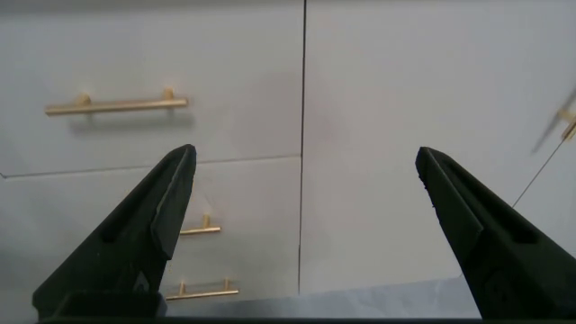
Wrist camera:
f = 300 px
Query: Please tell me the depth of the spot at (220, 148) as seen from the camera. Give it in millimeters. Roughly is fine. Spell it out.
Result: Three hundred eighty-three millimetres
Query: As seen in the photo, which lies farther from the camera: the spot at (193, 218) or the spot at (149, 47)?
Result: The spot at (193, 218)
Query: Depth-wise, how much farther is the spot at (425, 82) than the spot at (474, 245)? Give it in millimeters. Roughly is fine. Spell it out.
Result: Two hundred sixty-three millimetres
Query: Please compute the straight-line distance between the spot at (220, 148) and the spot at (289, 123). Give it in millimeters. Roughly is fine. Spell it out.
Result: Ninety-six millimetres
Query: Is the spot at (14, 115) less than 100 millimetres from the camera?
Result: No
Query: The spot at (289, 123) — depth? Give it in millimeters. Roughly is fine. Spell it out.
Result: Three hundred seventy-one millimetres
